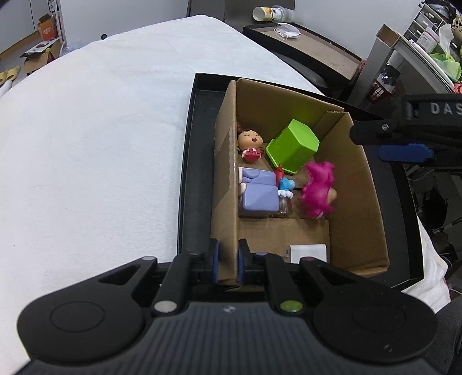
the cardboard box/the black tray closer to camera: The cardboard box
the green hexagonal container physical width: 4.5 cm
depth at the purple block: 19.8 cm
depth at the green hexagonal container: 22.5 cm
